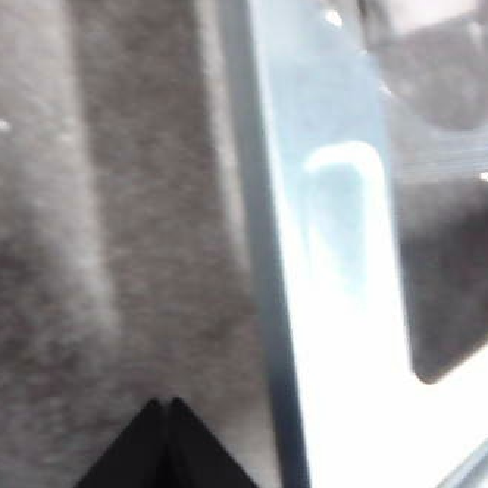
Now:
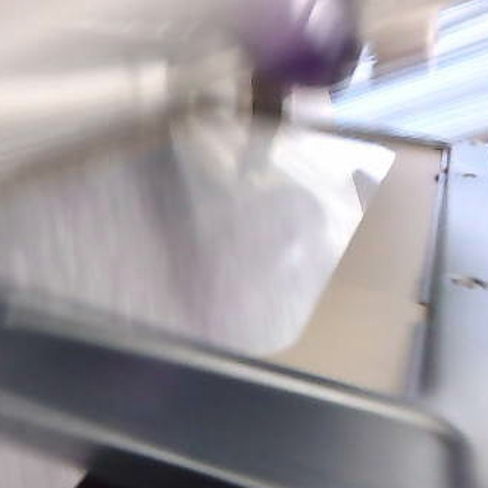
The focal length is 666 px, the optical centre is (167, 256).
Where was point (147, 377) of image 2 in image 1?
moved
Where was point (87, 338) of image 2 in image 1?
moved
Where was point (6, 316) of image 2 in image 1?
moved
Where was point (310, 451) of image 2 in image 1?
moved
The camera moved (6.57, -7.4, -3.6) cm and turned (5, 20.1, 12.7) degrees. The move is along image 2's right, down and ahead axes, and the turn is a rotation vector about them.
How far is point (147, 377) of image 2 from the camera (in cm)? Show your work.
Same point in image 1: it moved, so can't triangulate
Depth by eye ~ 9.9 cm
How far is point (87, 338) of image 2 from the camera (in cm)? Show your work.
Same point in image 1: it moved, so can't triangulate
Depth by eye ~ 10.8 cm
